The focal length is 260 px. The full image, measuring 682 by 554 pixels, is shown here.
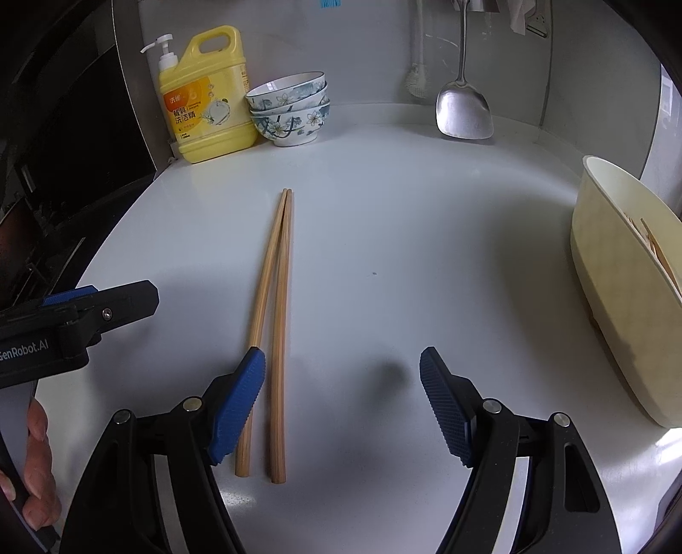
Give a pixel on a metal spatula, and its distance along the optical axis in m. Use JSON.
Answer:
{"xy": [463, 107], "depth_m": 0.287}

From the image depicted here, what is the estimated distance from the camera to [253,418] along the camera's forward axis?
0.382ft

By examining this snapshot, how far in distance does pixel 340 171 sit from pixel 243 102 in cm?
20.7

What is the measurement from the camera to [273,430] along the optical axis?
110mm

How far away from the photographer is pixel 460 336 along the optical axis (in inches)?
5.42

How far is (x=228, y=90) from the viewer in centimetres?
26.8

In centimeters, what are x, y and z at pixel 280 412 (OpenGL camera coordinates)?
(-3.1, -6.0, -11.6)

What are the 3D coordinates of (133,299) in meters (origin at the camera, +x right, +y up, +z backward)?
(-0.102, -0.004, -0.098)

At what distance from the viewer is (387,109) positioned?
14.41 inches

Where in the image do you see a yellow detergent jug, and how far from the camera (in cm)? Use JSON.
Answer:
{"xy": [209, 107], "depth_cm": 27.8}

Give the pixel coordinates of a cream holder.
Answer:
(614, 307)

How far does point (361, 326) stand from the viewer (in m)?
0.147

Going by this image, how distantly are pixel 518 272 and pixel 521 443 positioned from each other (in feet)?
0.472

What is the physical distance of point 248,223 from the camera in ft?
0.721

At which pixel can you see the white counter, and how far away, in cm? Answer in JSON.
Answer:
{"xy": [405, 239], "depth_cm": 19.1}

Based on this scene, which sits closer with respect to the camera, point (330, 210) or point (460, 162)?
point (330, 210)

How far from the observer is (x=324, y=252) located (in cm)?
18.8

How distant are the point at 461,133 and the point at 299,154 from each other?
24.7 centimetres

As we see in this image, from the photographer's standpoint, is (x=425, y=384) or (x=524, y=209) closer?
(x=425, y=384)

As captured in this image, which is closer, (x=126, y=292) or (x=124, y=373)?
(x=126, y=292)

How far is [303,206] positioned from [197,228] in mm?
109
